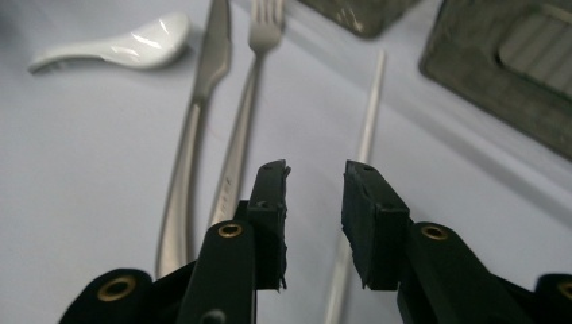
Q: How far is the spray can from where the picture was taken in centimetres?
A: I don't see any spray can in this image.
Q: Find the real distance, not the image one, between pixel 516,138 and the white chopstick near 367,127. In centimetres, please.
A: Estimated: 8 centimetres.
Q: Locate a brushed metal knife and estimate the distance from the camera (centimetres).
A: 192,135, 18 centimetres
